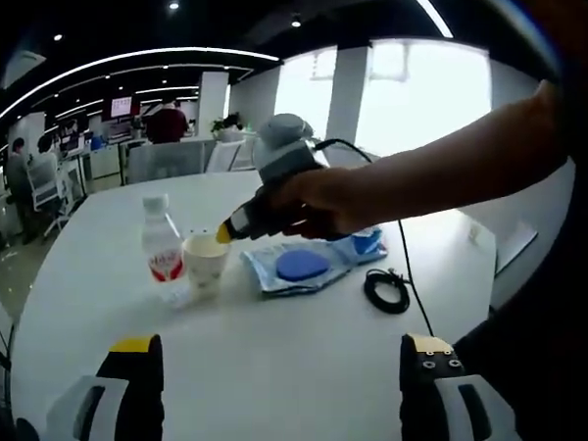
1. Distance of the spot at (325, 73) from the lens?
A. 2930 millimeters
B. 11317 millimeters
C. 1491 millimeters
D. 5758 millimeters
A
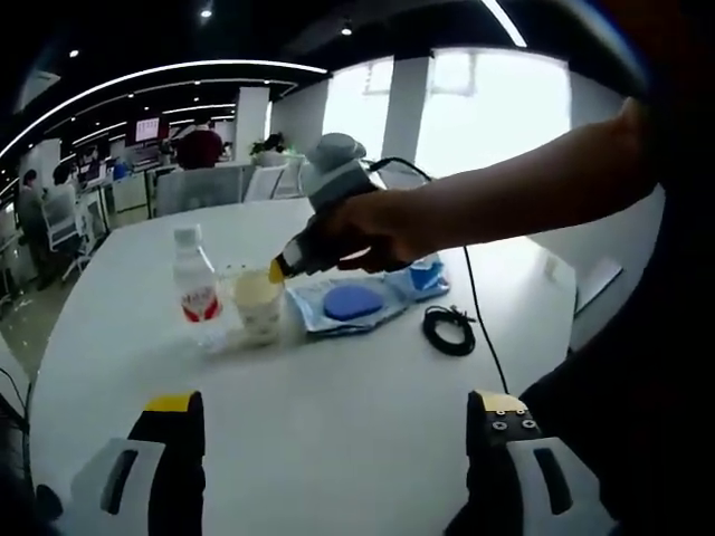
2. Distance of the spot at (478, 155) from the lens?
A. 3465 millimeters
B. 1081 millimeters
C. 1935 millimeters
C
